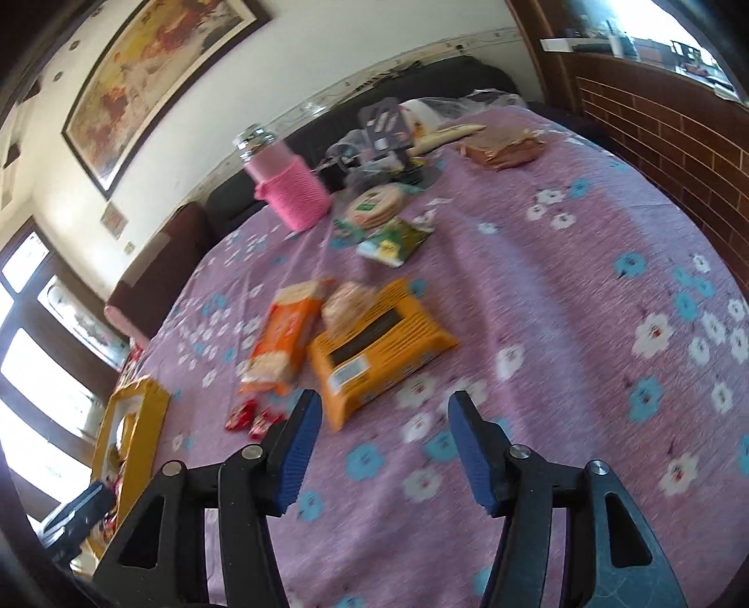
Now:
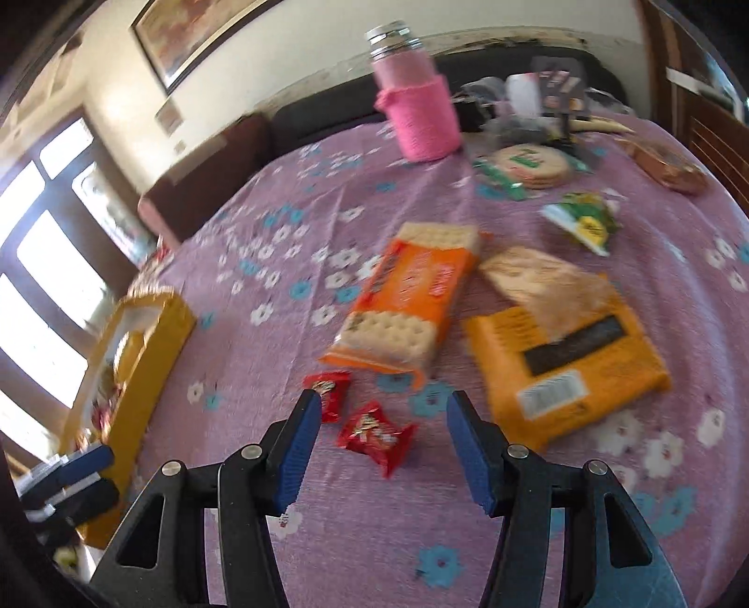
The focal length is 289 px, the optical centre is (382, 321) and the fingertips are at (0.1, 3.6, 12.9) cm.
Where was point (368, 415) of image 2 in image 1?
[260, 417]
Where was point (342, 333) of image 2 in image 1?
[244, 374]
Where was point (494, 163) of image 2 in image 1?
[345, 216]
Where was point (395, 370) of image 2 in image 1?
[270, 387]
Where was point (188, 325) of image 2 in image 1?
[165, 400]
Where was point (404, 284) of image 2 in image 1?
[274, 333]
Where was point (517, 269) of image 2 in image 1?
[334, 300]
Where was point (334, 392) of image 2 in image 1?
[245, 411]
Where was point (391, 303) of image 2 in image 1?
[267, 347]
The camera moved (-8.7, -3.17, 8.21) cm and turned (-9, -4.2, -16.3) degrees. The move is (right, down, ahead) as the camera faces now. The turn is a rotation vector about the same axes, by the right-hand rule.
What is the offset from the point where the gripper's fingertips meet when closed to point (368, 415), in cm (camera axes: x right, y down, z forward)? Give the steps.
In image 1: (260, 417)
Lens distortion: too large to triangulate
Depth by eye: about 13.7 cm
Right of the camera = (x - centre x) * depth / focal length = (368 - 382) * 13.7 / 289 = -0.7 cm
Down from the camera = (y - centre y) * depth / focal length = (415 - 321) * 13.7 / 289 = 4.5 cm
Offset = (right, down, depth) - fingertips = (-0.7, 4.5, 13.7) - (0.1, 3.6, 12.9) = (-0.8, 0.9, 0.8) cm
Would closing now pinch that exact spot? maybe
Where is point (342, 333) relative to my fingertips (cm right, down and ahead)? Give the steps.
In image 1: (244, 374)
Lens distortion: too large to triangulate
Depth by eye: about 16.7 cm
Right of the camera = (x - centre x) * depth / focal length = (342 - 382) * 16.7 / 289 = -2.3 cm
Down from the camera = (y - centre y) * depth / focal length = (333 - 321) * 16.7 / 289 = 0.7 cm
Offset = (right, down, depth) - fingertips = (-2.3, 0.7, 16.7) - (0.1, 3.6, 12.9) = (-2.4, -2.9, 3.8) cm
Would closing now pinch that exact spot? no
